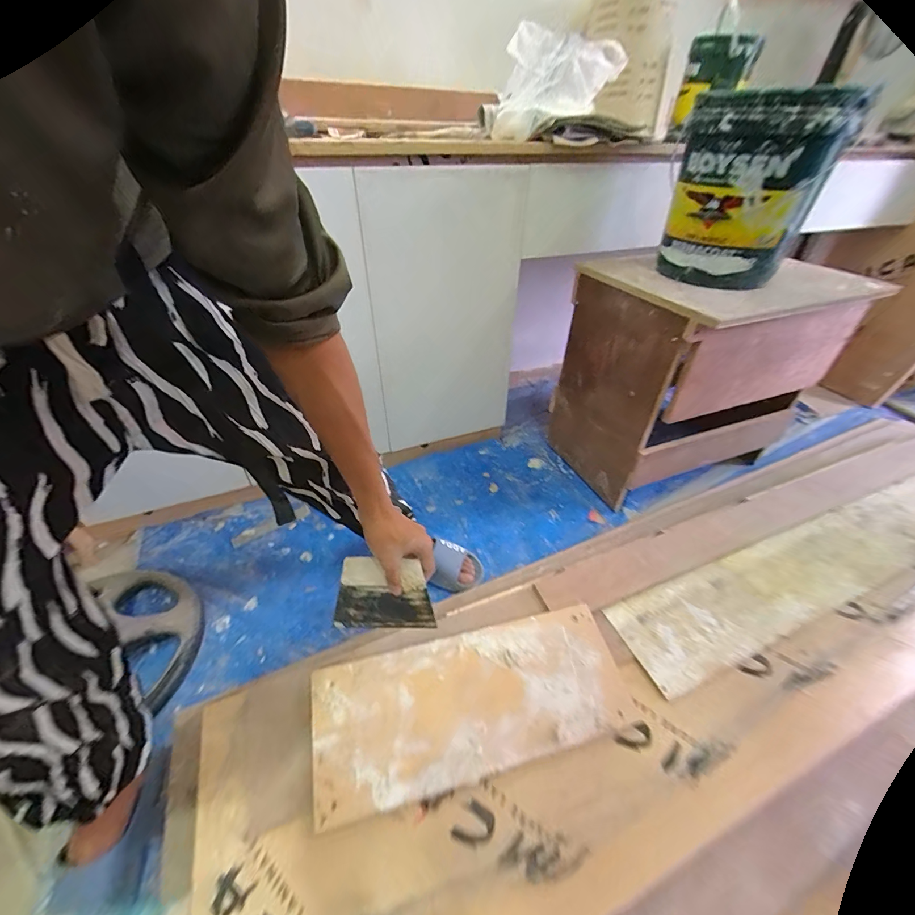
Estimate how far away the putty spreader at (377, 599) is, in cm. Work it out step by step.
Edge pixels: (333, 613), (434, 613)
Real size ≈ 13.9 cm
Size in pixels = 434 − 333 = 101 px
Focal length ≈ 390 px
Distance = focal length × real size / size in pixels = 390 × 13.9 / 101 = 53.7 cm
